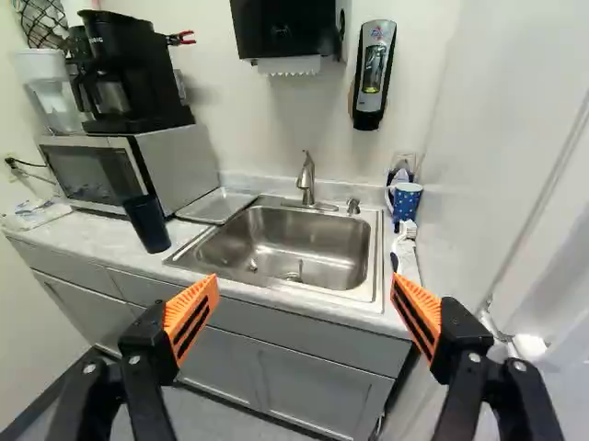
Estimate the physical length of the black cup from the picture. 17.2 cm
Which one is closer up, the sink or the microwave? the microwave
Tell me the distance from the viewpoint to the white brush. 67.8 cm
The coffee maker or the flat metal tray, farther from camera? the flat metal tray
